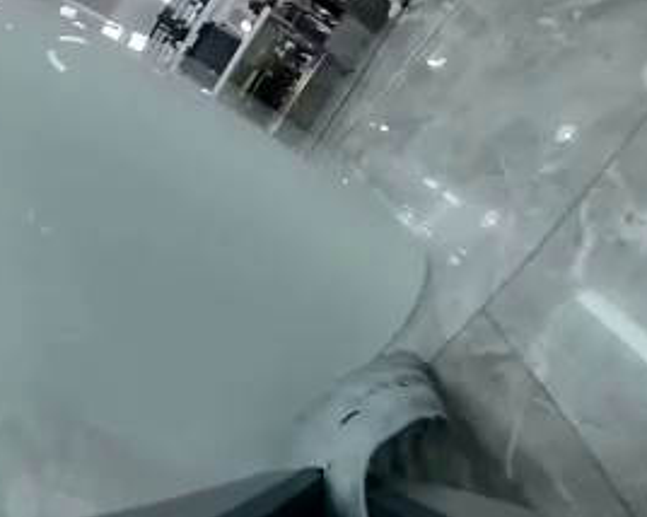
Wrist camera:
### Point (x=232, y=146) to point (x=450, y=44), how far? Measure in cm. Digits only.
78.2

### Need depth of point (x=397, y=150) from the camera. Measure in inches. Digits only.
29.7

